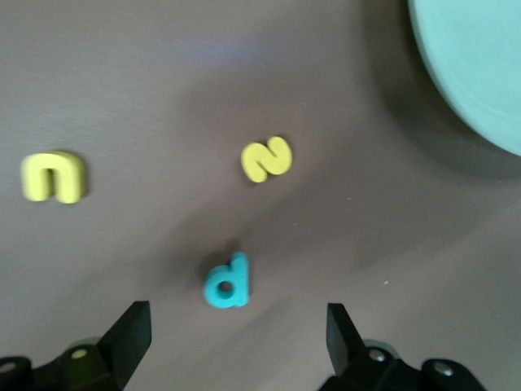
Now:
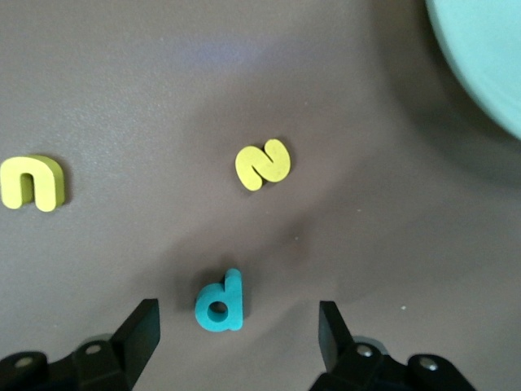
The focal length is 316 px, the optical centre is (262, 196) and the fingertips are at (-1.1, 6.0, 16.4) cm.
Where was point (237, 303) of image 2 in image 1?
[242, 282]
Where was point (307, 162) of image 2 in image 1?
[305, 156]
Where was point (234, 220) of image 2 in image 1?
[240, 208]
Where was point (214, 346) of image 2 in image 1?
[220, 322]
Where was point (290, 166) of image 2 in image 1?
[291, 161]
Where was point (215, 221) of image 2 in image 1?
[223, 209]
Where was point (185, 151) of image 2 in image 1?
[194, 146]
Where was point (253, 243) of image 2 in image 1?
[257, 228]
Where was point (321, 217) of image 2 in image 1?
[317, 206]
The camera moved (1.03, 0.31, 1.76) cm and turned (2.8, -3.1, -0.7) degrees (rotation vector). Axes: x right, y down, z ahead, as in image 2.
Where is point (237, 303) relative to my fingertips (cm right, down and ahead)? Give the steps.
In image 1: (242, 282)
Lens distortion: small
With the camera's turn undone = (242, 282) rotated by (-2.8, 3.1, 0.7) degrees = (258, 298)
Parallax in x = 258 - 237 = 21 px
Pixels from centre = 258 - 262 = -4 px
Depth = (focal length · move right - pixels from centre · move ahead) / parallax = (316 · 1.03 - (-4) · 1.76) / 21 = (325.48 - (-7.04)) / 21 = 332.52 / 21 = 15.8 cm
Right of the camera = (x - centre x) · depth / focal length = (237 - 262) · 15.8 / 316 = -1.2 cm
Down from the camera = (y - centre y) · depth / focal length = (303 - 196) · 15.8 / 316 = 5.4 cm
Offset = (right, down, depth) - fingertips = (-1.2, 5.4, 15.8) - (-1.1, 6.0, 16.4) = (-0.1, -0.6, -0.6) cm
Is that point where the fingertips would close? yes
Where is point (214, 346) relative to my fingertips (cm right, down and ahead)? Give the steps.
In image 1: (220, 322)
Lens distortion: small
With the camera's turn undone = (220, 322) rotated by (-2.8, 3.1, 0.7) degrees = (235, 339)
Parallax in x = 235 - 214 = 21 px
Pixels from centre = 235 - 262 = -27 px
Depth = (focal length · move right - pixels from centre · move ahead) / parallax = (316 · 1.03 - (-27) · 1.76) / 21 = (325.48 - (-47.52)) / 21 = 373 / 21 = 17.8 cm
Right of the camera = (x - centre x) · depth / focal length = (214 - 262) · 17.8 / 316 = -2.7 cm
Down from the camera = (y - centre y) · depth / focal length = (346 - 196) · 17.8 / 316 = 8.4 cm
Offset = (right, down, depth) - fingertips = (-2.7, 8.4, 17.8) - (-1.1, 6.0, 16.4) = (-1.6, 2.4, 1.4) cm
Is that point where the fingertips would close? no
